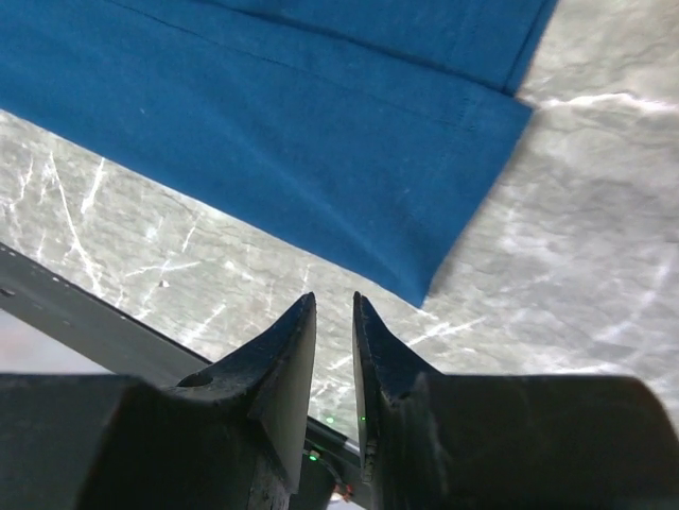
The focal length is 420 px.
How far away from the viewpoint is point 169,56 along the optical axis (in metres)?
0.21

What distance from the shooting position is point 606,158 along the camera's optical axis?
16.8 cm

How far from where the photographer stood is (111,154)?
26.6 cm

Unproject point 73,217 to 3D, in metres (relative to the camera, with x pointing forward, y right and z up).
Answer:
(0.331, -0.220, 0.028)

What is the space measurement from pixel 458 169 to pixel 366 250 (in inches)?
2.73

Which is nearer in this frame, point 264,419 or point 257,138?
point 264,419

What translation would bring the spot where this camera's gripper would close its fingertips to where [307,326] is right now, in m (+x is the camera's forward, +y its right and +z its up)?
(-0.034, -0.006, -0.002)

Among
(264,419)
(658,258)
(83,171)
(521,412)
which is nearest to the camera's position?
(521,412)

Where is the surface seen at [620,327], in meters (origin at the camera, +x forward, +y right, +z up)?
(0.208, 0.137, -0.038)

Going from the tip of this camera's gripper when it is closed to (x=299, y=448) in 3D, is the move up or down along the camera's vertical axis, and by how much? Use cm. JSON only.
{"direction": "down", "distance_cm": 2.9}

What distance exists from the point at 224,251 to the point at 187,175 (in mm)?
57

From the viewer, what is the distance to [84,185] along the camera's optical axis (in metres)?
0.30

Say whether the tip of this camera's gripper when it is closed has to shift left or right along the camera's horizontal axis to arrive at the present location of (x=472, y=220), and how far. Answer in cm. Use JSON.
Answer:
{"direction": "right", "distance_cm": 6.7}

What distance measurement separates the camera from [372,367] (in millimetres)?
84

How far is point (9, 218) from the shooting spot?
37.0 centimetres

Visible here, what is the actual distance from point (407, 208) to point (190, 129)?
0.13 m

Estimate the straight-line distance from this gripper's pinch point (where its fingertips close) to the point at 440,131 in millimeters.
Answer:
93

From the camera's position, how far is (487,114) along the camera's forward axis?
0.569 ft

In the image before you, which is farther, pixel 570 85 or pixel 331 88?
pixel 331 88

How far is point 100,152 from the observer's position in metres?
0.27

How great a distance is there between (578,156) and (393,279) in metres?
0.11

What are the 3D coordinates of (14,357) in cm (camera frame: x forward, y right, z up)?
(57.4, -46.4, -14.5)

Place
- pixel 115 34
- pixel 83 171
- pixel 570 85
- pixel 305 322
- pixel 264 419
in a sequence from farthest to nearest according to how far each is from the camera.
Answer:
pixel 83 171, pixel 115 34, pixel 570 85, pixel 305 322, pixel 264 419

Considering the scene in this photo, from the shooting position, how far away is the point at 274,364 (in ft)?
0.28

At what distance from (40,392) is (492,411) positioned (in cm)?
3.6

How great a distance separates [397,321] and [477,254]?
0.07m
